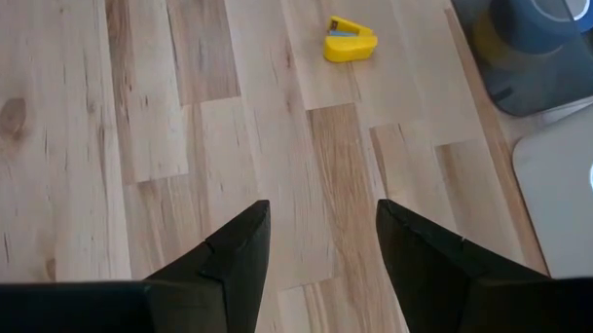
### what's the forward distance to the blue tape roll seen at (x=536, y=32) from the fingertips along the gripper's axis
Approx. 13.0 cm

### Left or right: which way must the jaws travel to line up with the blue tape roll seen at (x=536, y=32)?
Right

